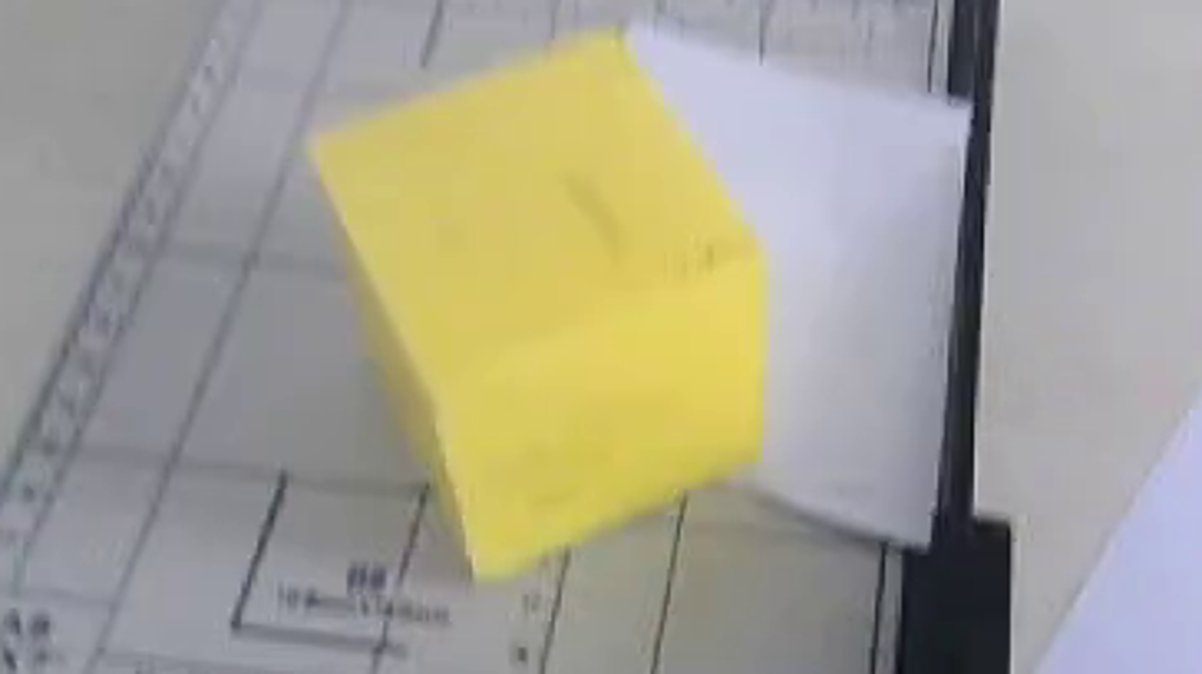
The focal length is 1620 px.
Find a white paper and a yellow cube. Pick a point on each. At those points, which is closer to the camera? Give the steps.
White paper: at (1200, 642), depth ~ 34.4 cm
Yellow cube: at (553, 256), depth ~ 27.2 cm
Comparison: 27.2 < 34.4
Closer: yellow cube
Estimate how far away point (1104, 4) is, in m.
0.450
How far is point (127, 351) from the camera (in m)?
0.338
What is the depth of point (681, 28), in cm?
39.0
